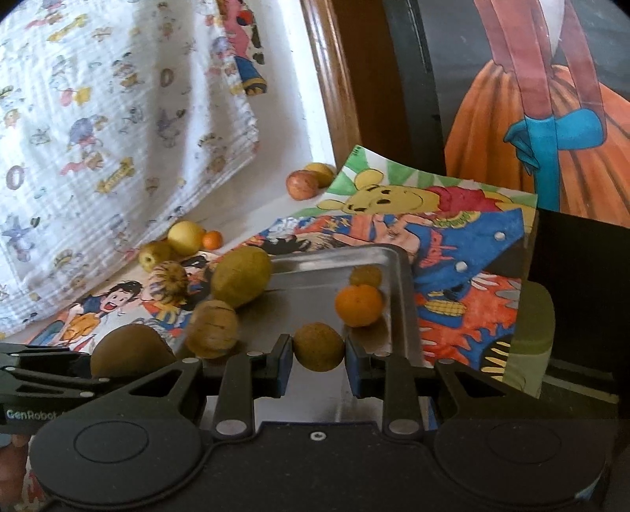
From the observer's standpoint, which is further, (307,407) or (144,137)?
(144,137)

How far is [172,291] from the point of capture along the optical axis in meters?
0.304

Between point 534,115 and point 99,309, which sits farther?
point 534,115

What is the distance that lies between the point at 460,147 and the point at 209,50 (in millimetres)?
594

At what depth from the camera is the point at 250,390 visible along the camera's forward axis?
2.93 inches

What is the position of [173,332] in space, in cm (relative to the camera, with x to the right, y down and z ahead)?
(-14.9, 6.3, 27.1)

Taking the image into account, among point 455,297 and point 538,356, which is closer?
point 455,297

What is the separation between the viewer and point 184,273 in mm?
324

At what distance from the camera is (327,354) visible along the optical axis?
0.135m

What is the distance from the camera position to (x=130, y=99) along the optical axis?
0.317 m

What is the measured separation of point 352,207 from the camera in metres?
0.486

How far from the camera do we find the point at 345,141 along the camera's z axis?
1.889 ft

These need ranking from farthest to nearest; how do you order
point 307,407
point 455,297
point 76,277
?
point 76,277, point 455,297, point 307,407

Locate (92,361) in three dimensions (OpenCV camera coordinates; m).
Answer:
(-0.148, 0.059, 0.144)

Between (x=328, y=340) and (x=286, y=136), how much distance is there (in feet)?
1.860

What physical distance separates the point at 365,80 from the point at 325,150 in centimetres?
18.6

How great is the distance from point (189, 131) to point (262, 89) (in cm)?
19.7

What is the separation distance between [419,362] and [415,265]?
12.9 cm

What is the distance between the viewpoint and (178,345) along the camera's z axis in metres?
0.233

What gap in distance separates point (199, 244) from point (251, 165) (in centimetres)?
21.0

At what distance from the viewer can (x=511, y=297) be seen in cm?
20.3

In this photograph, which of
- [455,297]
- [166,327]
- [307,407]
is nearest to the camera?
[307,407]

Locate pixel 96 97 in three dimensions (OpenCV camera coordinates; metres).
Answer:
(-0.325, -0.254, 0.278)
